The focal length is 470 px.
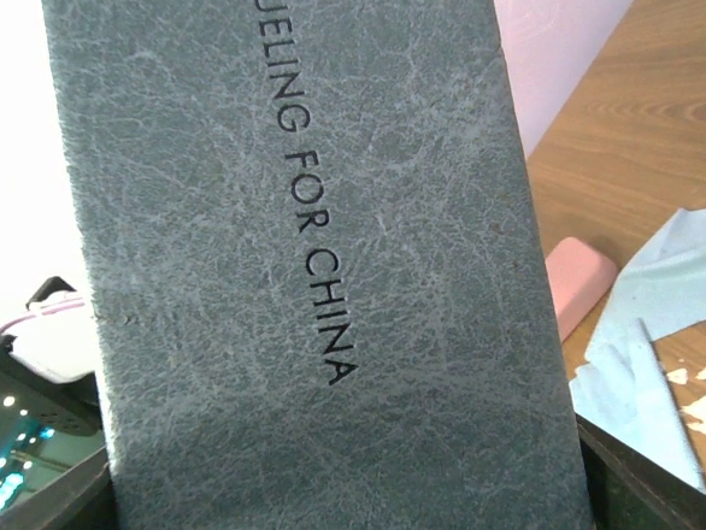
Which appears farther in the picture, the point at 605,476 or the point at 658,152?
the point at 658,152

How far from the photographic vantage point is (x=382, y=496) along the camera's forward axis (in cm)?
6.7

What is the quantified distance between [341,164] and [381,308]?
0.072ft

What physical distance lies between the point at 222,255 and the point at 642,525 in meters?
0.069

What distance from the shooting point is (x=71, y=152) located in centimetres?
6.7

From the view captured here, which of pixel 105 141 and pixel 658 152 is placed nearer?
pixel 105 141

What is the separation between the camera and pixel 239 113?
7.0 cm

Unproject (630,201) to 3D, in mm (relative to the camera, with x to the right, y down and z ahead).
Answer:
(274, -62, 458)

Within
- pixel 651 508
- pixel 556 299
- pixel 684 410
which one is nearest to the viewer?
pixel 651 508

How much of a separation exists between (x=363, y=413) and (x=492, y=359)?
0.82 inches

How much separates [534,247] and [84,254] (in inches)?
2.57

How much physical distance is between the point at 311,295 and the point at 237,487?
29 millimetres

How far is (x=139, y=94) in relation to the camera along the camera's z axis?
0.069 metres

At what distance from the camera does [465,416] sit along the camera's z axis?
0.226 ft

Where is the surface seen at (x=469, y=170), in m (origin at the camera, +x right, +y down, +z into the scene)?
(0.018, -0.014, 0.071)

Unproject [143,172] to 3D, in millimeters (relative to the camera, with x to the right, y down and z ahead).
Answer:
(-30, -13, 68)

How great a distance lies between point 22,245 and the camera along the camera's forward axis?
0.674 meters

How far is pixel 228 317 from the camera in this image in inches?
2.66

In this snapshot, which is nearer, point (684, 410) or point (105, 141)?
point (105, 141)

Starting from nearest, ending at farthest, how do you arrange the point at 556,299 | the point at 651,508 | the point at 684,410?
the point at 651,508 < the point at 684,410 < the point at 556,299

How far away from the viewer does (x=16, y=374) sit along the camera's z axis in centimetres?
36.4

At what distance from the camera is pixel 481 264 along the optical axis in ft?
0.230
